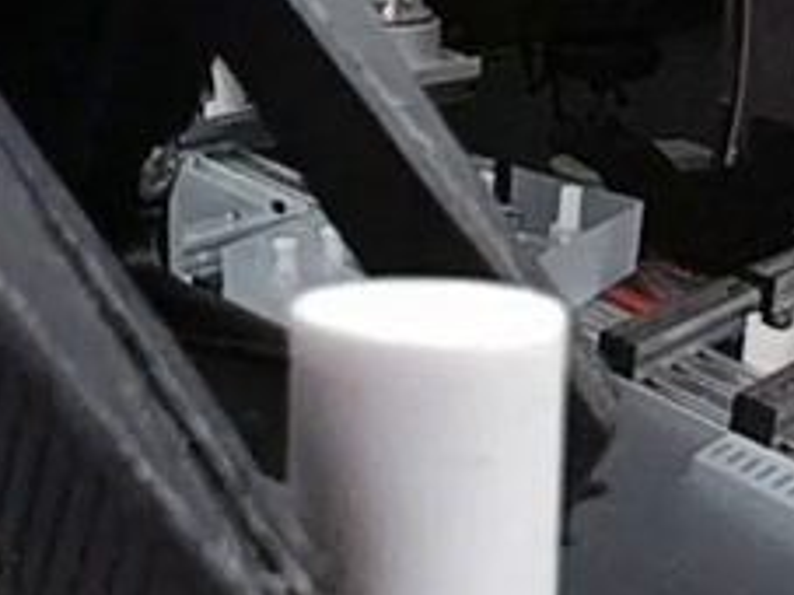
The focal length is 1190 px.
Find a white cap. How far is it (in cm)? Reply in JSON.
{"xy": [431, 379], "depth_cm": 5.9}
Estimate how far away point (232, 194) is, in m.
1.064
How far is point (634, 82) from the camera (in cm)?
370.9
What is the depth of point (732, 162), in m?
1.512
